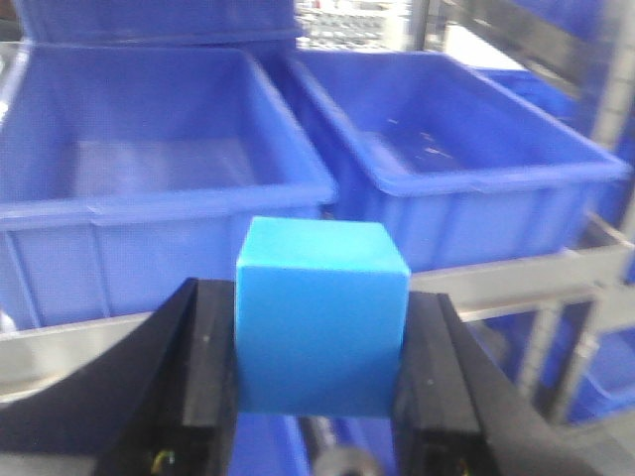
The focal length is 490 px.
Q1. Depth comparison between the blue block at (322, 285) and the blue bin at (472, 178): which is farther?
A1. The blue bin is farther.

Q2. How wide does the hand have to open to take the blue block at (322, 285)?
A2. I'd say 3.4 centimeters.

